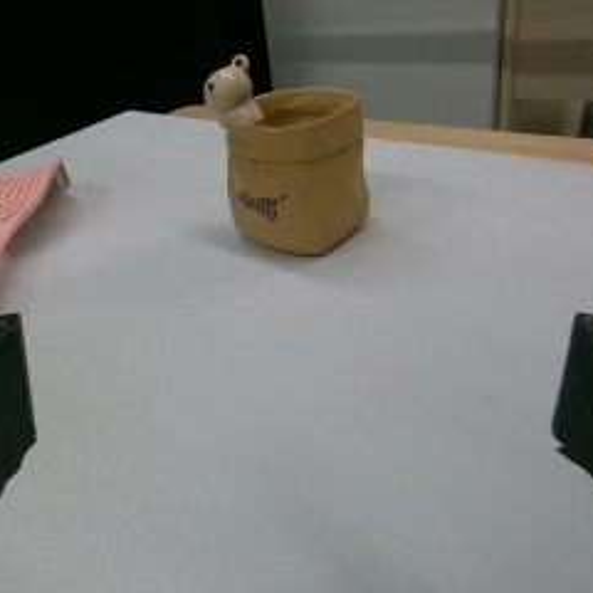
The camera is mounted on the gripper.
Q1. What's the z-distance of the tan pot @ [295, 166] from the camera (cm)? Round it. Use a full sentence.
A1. The tan pot @ [295, 166] sits 28 centimetres from the camera.

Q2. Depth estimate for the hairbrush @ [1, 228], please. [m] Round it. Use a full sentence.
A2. The hairbrush @ [1, 228] has a depth from the camera of 0.37 metres.

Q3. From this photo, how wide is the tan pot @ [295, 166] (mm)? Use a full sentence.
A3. A grasp on the tan pot @ [295, 166] requires a jaw opening of about 77 millimetres.

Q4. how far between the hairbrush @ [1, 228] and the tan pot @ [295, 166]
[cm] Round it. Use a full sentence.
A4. The hairbrush @ [1, 228] and the tan pot @ [295, 166] are 22 centimetres apart.

